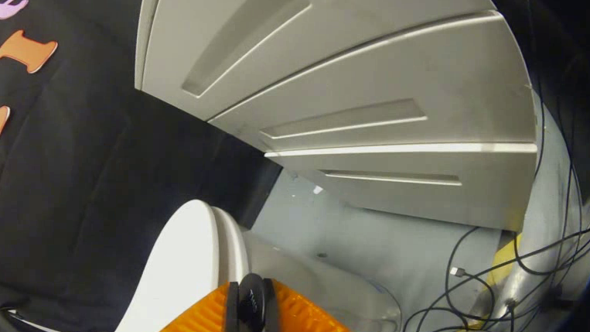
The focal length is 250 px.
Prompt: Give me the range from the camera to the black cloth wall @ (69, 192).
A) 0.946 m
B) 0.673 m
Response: B)

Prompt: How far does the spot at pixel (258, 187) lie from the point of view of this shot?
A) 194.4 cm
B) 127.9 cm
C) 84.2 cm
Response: B)

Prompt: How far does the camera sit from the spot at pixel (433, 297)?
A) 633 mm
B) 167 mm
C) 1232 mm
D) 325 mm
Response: D)

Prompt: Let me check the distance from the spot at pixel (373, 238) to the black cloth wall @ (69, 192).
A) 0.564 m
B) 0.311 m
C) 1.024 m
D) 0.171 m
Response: C)

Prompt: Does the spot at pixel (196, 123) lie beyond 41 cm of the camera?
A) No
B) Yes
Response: B)

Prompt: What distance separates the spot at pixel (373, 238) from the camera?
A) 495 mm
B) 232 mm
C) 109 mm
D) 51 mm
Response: A)

